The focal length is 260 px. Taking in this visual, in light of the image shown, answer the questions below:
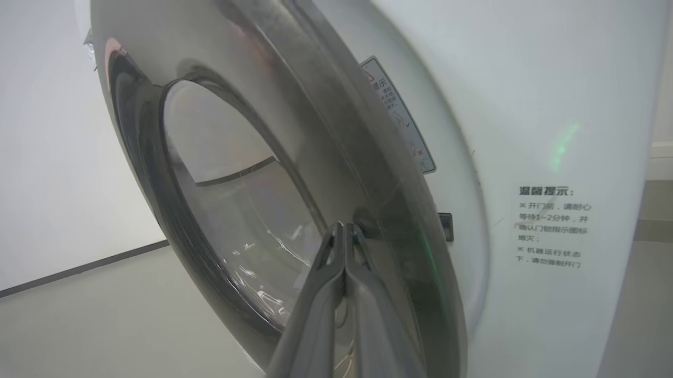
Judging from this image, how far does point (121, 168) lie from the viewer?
127.3cm

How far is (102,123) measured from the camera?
121.1 centimetres

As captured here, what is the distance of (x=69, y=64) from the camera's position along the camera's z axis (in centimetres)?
112.0

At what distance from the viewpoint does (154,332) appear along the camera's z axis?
778 mm

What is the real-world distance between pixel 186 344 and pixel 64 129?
4.103ft

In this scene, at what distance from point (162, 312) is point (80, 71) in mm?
1189

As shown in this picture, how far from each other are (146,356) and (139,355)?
0.107 feet

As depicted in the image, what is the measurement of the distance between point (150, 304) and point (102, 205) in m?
0.747

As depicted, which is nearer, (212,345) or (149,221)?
(212,345)

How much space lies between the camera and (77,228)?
129.1 centimetres

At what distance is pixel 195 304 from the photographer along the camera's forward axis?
0.845m

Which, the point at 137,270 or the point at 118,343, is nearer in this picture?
the point at 118,343

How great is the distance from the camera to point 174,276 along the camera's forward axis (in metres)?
1.043

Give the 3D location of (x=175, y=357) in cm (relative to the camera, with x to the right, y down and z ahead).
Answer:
(-43.7, 45.6, 67.3)

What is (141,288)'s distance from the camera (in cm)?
103.9

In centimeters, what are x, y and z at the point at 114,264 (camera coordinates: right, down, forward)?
(-119.7, 40.6, 133.7)
